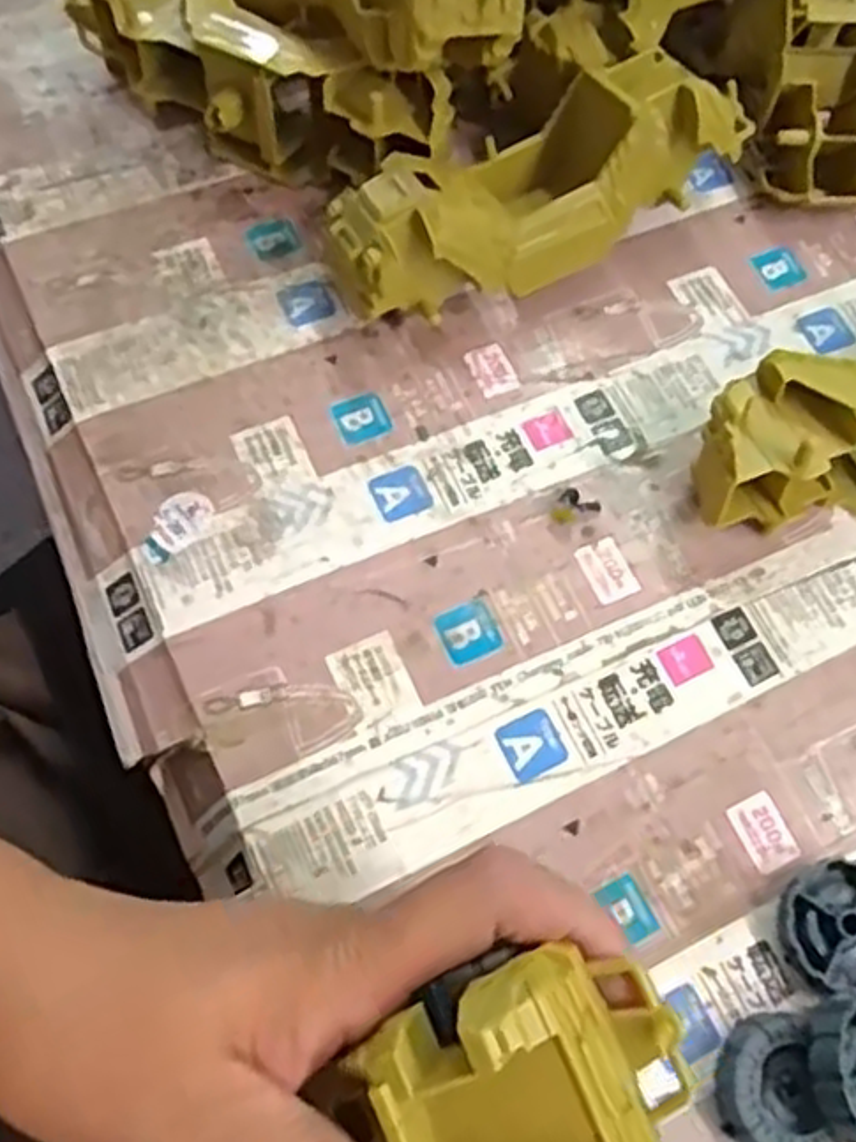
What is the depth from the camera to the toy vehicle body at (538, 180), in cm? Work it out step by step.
Opposite edges: (335, 280), (738, 101)
Physical span parallel to the image plane ≈ 17.4 cm
Apparent span = √((738 - 335)² + (280 - 101)²) = 441 px
Focal length ≈ 1060 px
Distance from the camera = focal length × physical span / apparent span = 1060 × 17.4 / 441 = 41.8 cm
